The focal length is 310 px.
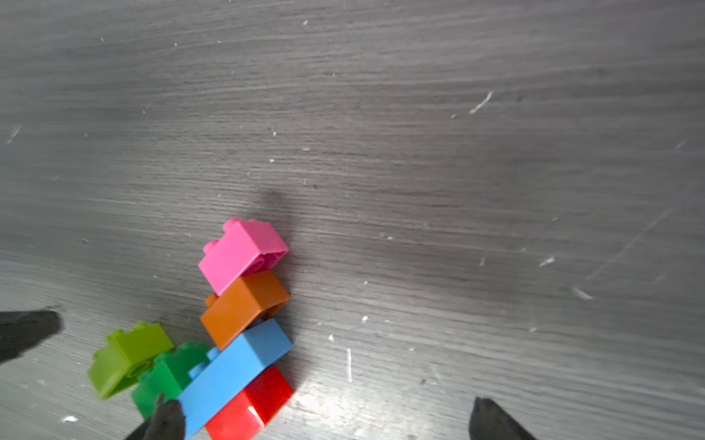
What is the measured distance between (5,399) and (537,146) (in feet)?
1.378

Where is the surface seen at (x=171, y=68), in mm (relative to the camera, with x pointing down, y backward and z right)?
(-90, -201, -117)

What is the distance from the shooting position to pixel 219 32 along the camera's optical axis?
0.627 feet

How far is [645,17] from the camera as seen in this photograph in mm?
133

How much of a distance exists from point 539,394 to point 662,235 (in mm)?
76

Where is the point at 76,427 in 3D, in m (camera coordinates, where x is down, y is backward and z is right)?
(0.144, -0.216, -0.206)

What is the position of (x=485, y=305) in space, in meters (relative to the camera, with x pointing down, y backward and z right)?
(0.036, -0.144, 0.060)

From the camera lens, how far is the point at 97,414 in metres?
0.211

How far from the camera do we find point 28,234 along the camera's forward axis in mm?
238

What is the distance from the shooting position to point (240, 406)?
0.144 m

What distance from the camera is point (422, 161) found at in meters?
0.155

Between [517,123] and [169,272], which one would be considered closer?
[517,123]

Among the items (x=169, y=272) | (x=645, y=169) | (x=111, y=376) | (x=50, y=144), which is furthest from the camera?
(x=50, y=144)

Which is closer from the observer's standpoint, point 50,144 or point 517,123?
point 517,123

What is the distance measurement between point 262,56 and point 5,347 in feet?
0.633

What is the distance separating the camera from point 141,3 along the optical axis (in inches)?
8.27

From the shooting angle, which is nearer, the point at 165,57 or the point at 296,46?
the point at 296,46

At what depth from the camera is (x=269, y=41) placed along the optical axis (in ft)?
0.595

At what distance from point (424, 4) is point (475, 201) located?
0.092 m

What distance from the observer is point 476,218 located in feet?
0.482

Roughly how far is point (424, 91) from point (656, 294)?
12.3cm

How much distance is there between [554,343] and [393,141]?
11.0cm

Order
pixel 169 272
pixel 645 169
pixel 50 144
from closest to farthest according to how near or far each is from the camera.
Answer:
pixel 645 169, pixel 169 272, pixel 50 144
